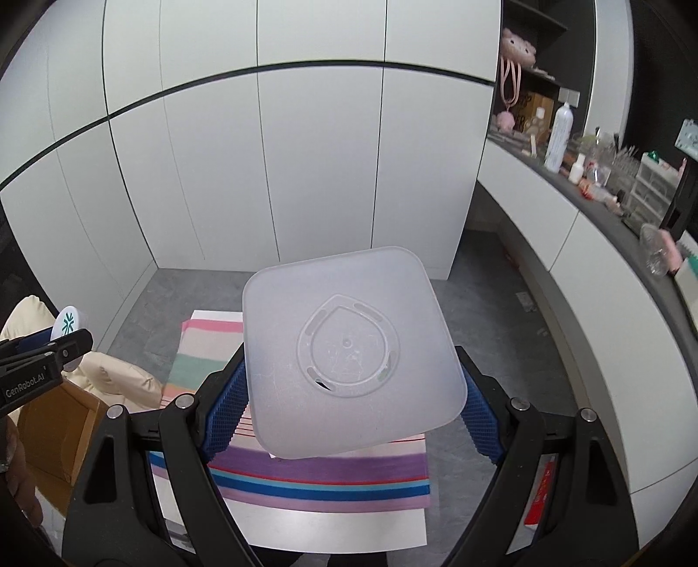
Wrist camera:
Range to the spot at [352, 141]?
960 mm
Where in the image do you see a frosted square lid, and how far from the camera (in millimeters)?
[349, 349], 96 mm
